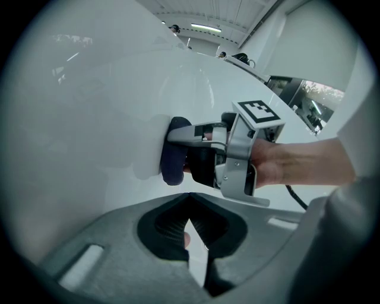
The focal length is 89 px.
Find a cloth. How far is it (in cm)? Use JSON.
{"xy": [172, 166], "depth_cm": 16.1}
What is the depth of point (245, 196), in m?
0.088
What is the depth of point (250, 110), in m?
0.108
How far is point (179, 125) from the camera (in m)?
0.187
